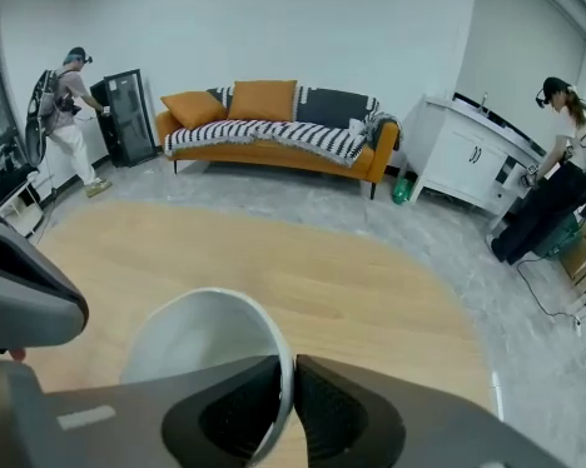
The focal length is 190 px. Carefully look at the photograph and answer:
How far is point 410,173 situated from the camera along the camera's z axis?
1609 mm

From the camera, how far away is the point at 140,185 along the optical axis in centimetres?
142.8

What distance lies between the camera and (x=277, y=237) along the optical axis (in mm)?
310

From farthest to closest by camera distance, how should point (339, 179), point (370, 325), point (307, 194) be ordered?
point (339, 179) > point (307, 194) > point (370, 325)

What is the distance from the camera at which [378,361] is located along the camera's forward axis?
171mm

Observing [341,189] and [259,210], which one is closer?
[259,210]

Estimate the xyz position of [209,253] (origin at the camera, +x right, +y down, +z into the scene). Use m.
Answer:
(-0.128, 0.028, 0.275)

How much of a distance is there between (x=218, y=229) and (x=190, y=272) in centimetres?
9.5

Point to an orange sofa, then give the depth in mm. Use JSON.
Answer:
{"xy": [262, 100], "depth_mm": 1365}

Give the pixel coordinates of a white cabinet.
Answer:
(470,158)

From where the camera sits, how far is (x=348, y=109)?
139.5cm

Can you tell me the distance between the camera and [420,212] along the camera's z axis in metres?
1.266

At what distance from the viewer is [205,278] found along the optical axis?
24.0 centimetres

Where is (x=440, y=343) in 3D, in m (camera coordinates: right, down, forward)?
(0.196, 0.136, 0.184)

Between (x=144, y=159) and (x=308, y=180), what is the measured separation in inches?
77.72

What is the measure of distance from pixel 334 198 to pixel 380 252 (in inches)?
40.76

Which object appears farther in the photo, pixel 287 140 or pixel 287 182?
pixel 287 182

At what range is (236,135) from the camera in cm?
116.8

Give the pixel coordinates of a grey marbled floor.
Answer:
(475, 284)

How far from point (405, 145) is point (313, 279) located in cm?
182.1

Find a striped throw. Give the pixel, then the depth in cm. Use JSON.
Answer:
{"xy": [262, 134], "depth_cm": 114.5}
